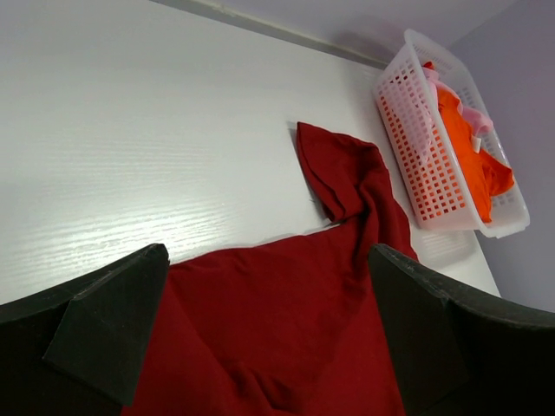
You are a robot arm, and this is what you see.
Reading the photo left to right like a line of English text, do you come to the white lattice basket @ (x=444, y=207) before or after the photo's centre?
after
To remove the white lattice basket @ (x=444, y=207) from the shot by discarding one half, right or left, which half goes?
right
